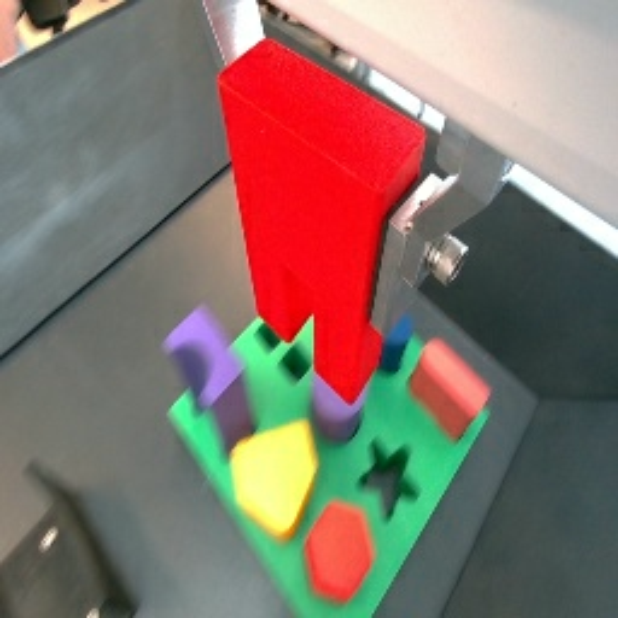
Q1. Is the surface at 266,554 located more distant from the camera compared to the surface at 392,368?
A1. no

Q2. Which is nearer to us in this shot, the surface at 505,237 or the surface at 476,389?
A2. Out of the surface at 505,237 and the surface at 476,389, closest to the camera is the surface at 476,389.

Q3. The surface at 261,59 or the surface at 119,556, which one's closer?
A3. Checking the surface at 119,556 against the surface at 261,59, the one with less depth is the surface at 261,59.

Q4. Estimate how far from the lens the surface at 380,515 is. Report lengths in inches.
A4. From where the picture was taken, the surface at 380,515 is about 13.3 in away.

